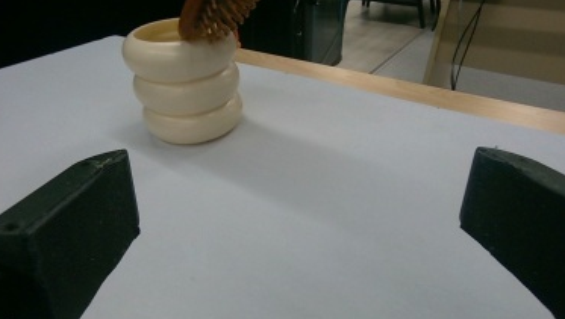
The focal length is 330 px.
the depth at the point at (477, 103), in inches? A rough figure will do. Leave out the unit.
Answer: 16
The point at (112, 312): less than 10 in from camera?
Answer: Yes.
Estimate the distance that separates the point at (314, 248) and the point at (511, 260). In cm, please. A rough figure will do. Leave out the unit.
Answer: 15
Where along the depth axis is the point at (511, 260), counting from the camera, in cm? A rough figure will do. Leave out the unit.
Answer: 8
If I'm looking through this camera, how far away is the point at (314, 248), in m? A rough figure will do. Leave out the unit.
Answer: 0.22
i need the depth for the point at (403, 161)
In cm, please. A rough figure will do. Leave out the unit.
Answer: 30
